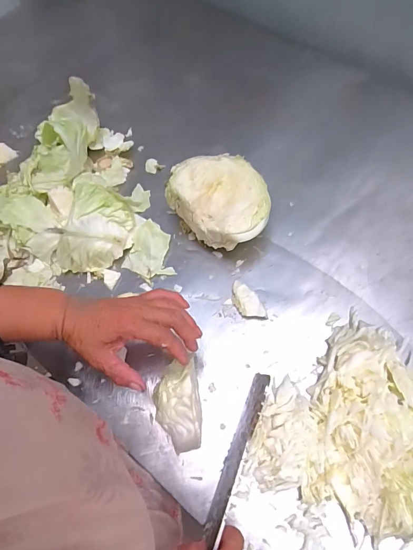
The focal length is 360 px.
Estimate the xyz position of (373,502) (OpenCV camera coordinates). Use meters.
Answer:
(0.185, 0.253, 0.396)

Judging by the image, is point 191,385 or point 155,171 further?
point 155,171

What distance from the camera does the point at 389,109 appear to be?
2.324ft

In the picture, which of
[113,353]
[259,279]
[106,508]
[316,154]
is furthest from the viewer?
[316,154]

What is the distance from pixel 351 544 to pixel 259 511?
0.335 feet

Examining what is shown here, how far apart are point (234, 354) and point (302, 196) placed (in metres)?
0.297

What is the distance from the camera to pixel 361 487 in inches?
15.64

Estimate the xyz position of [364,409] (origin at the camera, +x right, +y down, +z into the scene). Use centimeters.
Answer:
(18.8, 16.1, 42.5)

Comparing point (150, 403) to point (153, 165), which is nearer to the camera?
point (150, 403)

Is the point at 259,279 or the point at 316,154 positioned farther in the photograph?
the point at 316,154

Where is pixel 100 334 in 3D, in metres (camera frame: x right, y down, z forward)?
(-0.109, 0.062, 0.370)

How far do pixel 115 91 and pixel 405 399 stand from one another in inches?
31.31

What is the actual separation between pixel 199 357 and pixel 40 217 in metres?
0.325

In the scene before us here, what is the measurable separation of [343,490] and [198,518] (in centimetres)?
17.0

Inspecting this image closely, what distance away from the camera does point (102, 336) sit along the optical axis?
370 mm

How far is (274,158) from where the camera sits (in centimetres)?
65.6

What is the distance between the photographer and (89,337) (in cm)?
37.3

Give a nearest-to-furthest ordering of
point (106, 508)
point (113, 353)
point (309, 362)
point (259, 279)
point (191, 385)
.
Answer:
point (106, 508)
point (113, 353)
point (191, 385)
point (309, 362)
point (259, 279)

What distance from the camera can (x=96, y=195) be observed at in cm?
55.9

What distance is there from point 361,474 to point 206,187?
0.412 m

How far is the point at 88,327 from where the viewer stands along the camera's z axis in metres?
0.372

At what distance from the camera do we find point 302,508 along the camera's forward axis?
40.8cm

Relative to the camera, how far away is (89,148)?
65.3cm
